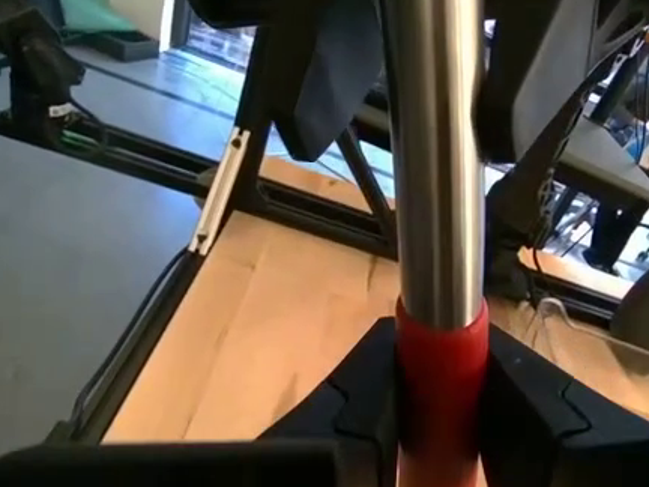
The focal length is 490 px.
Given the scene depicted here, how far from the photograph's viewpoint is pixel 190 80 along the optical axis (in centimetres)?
322.4

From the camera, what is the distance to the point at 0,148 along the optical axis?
207.3cm

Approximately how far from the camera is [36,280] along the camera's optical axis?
157.4 cm

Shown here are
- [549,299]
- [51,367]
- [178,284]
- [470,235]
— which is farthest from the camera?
[51,367]

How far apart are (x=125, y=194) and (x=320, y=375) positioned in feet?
5.926

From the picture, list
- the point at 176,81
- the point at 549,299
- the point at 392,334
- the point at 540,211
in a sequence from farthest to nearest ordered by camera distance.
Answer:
the point at 176,81 > the point at 549,299 > the point at 540,211 > the point at 392,334

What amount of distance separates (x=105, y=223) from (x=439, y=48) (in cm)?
198.5

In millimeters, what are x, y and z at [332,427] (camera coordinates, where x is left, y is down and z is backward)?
(-1, 23, -60)

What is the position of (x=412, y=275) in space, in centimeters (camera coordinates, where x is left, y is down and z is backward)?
(-1.4, 0.5, -7.6)

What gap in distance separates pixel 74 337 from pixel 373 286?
45.10 inches

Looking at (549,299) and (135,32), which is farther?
(135,32)

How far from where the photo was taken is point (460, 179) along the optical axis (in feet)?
0.226

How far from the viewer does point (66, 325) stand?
1.469 m

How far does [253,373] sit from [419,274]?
0.397m

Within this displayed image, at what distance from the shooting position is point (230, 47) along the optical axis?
3660 mm

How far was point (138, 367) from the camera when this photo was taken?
0.423m

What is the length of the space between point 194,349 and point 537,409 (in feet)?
1.389

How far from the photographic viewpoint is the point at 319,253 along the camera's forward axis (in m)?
0.628

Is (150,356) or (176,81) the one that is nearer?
(150,356)

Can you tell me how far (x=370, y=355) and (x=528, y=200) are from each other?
1.859ft

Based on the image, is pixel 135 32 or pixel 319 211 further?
pixel 135 32

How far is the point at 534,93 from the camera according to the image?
6.7 centimetres

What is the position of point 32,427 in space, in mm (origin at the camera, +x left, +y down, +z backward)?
(670, 427, -1208)
